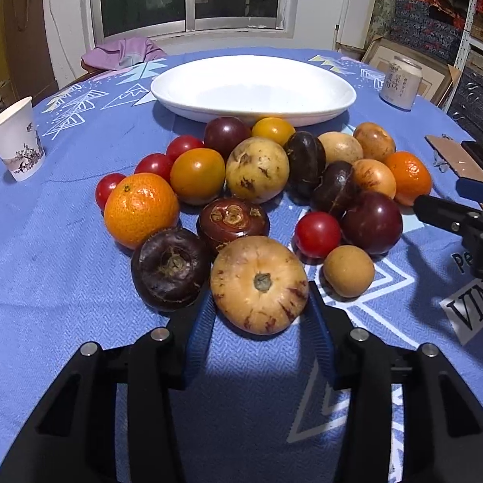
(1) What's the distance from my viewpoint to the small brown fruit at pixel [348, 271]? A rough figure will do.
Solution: Roughly 12 centimeters from the viewpoint.
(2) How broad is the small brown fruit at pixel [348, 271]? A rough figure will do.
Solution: Approximately 3 centimeters.
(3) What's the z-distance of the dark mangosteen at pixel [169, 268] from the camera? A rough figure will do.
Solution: About 11 centimeters.
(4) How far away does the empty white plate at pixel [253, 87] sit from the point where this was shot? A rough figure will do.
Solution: Roughly 31 centimeters.
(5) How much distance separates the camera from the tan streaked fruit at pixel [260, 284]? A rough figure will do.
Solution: It's 10 centimeters away.
